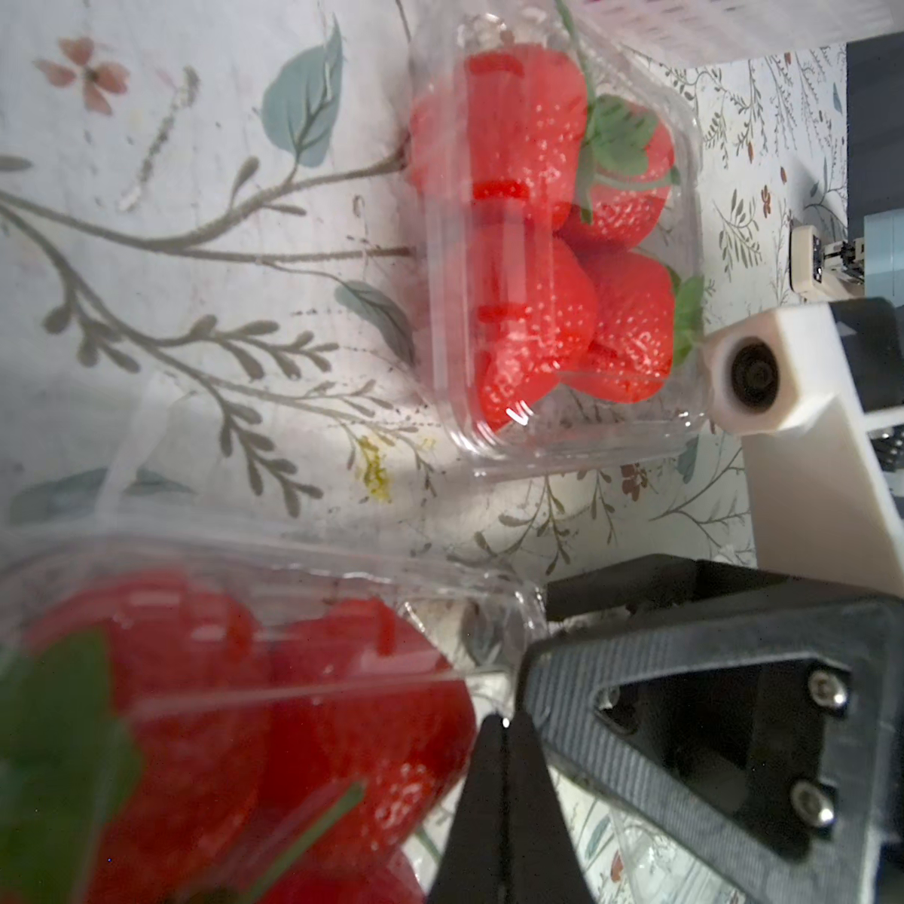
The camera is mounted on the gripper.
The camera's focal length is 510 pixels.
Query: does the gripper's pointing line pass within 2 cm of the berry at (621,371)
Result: No
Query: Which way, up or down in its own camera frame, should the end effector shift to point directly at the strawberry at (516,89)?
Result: Up
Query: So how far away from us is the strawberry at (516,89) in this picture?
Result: Approx. 10.1 cm
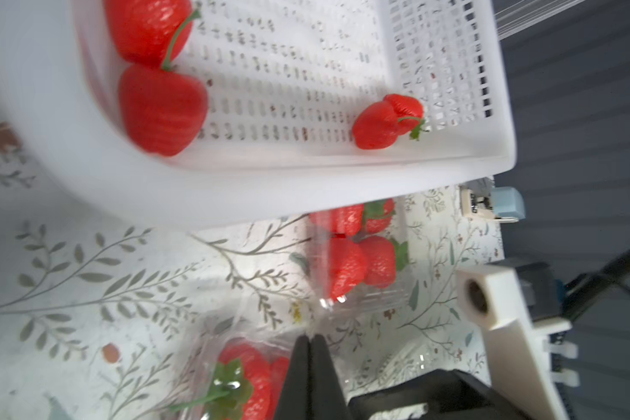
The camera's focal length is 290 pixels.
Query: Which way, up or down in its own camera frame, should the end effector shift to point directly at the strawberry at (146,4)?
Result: Up
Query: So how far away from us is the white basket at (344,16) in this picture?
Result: Approx. 29.6 cm
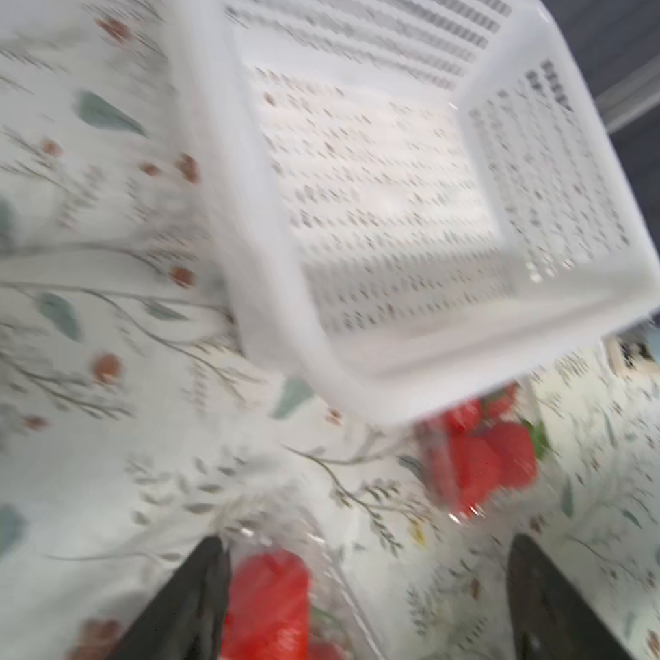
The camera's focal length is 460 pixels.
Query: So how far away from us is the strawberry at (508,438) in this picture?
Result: Approx. 28.2 cm
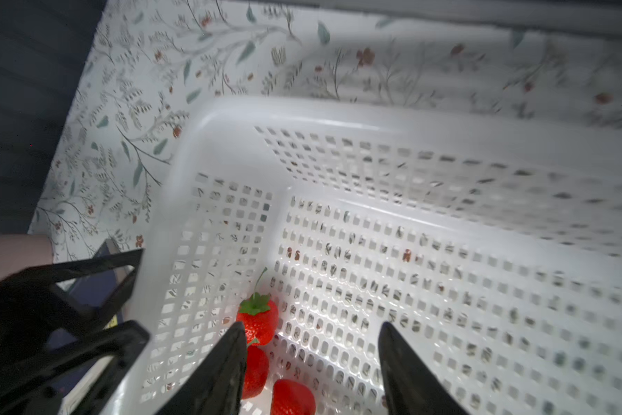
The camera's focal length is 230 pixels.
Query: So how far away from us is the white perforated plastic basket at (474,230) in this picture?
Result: Approx. 18.1 cm
